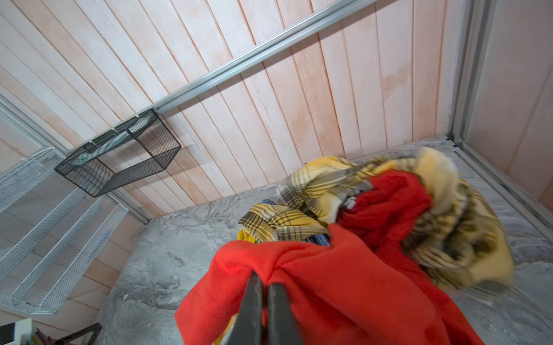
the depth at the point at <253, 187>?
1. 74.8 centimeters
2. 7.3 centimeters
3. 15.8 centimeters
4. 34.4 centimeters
1. 74.8 centimeters
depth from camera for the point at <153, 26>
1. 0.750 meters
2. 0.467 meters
2. 0.467 meters
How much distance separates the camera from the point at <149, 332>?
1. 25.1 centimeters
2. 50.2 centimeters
2. 50.2 centimeters
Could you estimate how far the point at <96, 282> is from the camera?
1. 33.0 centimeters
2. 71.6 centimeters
2. 71.6 centimeters
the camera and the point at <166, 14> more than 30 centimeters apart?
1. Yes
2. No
1. Yes
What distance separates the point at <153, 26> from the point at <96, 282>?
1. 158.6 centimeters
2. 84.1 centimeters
2. 84.1 centimeters
